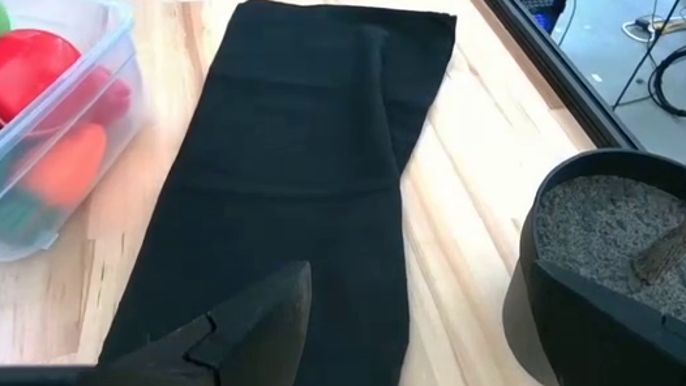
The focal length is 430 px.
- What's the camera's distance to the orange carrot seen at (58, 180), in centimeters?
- ~24.4 cm
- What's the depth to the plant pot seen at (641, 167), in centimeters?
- ~22.2 cm
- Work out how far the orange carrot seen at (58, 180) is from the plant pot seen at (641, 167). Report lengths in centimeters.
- ~32.5 cm
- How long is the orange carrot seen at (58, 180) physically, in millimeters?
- ~57 mm
